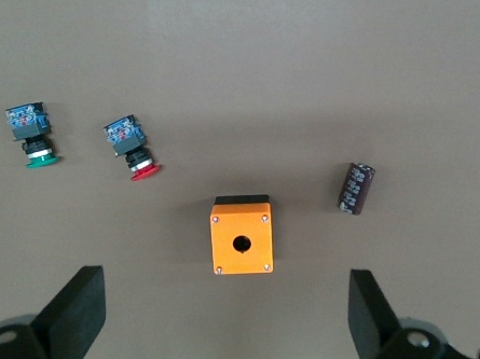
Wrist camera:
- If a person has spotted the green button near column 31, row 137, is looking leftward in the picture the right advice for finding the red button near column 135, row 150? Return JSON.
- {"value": "no"}
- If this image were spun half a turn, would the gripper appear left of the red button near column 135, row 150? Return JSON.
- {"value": "yes"}
